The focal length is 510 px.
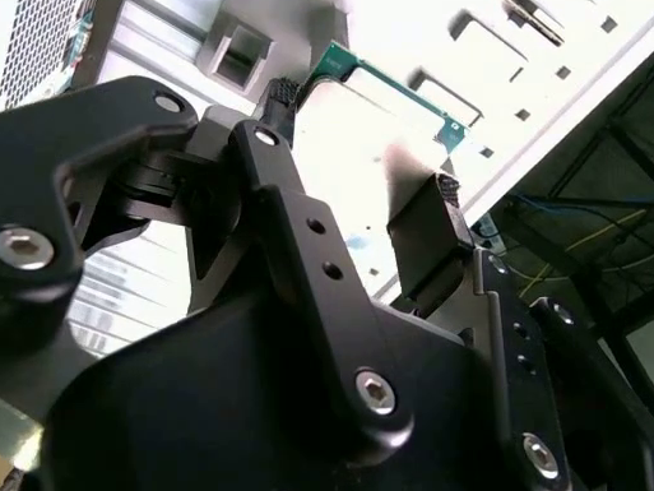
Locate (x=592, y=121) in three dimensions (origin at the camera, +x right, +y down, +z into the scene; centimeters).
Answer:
(65.8, -30.7, 127.0)

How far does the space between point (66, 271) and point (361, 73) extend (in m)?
0.102

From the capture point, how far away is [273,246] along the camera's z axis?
0.089 meters

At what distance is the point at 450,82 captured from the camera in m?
0.377

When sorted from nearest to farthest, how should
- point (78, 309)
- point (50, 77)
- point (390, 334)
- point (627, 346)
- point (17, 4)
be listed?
1. point (390, 334)
2. point (17, 4)
3. point (50, 77)
4. point (78, 309)
5. point (627, 346)

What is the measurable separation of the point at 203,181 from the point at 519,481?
0.083 metres

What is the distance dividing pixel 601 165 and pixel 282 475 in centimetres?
150.9

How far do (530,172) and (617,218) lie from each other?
1.166 ft

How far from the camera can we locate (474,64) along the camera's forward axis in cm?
36.5

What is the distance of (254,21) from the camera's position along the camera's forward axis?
1.147 feet

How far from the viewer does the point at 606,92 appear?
39.1cm

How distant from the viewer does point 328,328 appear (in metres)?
0.073

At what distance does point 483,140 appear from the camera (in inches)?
16.52

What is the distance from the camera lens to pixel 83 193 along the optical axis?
0.282 ft

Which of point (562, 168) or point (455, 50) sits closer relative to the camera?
point (455, 50)

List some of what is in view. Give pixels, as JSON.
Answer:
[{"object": "cpu", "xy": [390, 82]}]

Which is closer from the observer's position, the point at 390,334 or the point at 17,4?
the point at 390,334

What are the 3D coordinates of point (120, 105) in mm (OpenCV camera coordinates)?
(-40, -27, 98)
